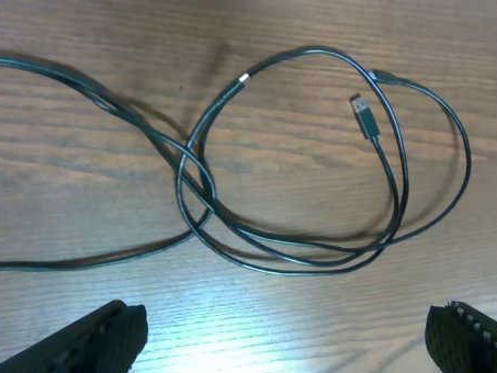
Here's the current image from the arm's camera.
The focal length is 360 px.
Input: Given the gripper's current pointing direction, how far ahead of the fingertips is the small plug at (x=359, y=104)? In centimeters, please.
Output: Still 26.8 cm.
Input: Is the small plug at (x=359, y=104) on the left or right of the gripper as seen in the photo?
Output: Hmm, right.
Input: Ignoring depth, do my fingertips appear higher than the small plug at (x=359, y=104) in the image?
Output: No.
